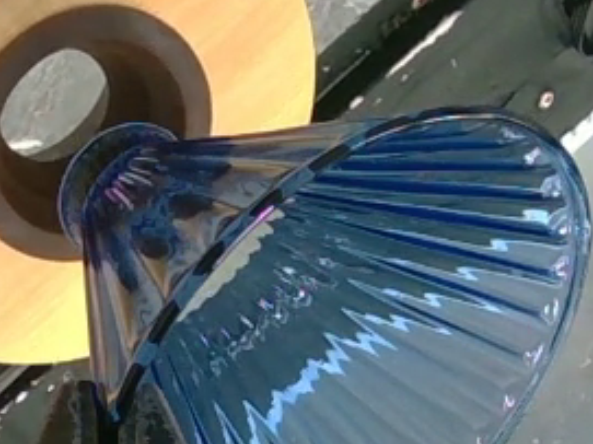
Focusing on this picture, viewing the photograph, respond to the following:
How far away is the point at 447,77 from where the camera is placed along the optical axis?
0.474m

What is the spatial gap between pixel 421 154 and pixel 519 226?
0.022m

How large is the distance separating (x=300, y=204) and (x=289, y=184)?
52 millimetres

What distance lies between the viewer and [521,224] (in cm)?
16.3

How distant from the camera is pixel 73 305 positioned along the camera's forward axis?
226mm

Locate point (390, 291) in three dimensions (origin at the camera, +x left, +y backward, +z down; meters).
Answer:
(-0.016, -0.176, 0.013)

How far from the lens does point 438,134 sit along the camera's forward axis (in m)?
0.148

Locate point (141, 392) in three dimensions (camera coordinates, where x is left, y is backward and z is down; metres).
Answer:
(0.022, -0.129, 0.024)

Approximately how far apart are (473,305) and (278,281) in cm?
3.5

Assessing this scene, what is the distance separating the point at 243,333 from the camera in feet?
0.592

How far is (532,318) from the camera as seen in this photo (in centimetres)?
17.0

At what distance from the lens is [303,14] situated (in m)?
0.228

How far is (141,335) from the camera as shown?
0.117m

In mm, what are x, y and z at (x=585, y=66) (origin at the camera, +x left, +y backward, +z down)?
(-142, -518, -78)

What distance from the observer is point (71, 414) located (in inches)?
4.69
